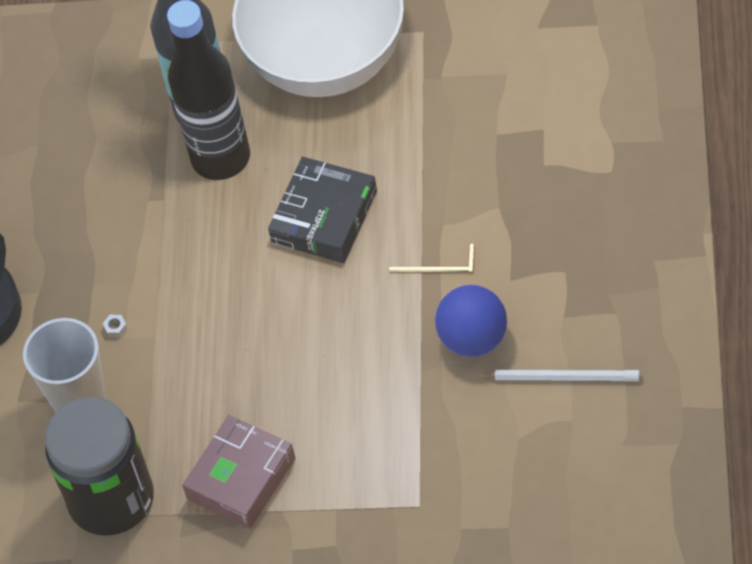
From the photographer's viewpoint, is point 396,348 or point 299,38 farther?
point 299,38

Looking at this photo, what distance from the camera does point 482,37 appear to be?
2.95 m

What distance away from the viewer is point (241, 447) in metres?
2.69

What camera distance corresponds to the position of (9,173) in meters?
2.92

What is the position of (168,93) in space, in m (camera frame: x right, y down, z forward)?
(-0.203, -0.184, 2.897)

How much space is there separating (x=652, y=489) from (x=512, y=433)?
14.0 cm

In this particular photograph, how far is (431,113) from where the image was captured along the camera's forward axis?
2.90 meters

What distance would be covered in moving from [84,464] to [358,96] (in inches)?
21.02

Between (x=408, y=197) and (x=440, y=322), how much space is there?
18.2 centimetres

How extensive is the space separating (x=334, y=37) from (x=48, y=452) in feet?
1.92

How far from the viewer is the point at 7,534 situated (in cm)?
270.7

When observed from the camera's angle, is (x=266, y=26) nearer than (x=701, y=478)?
No

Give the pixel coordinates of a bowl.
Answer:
(317, 41)

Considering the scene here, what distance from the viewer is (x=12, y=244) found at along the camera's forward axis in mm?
2873

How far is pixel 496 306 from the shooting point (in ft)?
8.91

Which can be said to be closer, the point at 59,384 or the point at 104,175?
the point at 59,384

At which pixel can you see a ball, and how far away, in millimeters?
(471,321), 2703 millimeters

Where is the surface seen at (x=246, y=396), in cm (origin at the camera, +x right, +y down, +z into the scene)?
(-12.1, 10.7, 275.6)

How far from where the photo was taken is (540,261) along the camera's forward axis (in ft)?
9.20
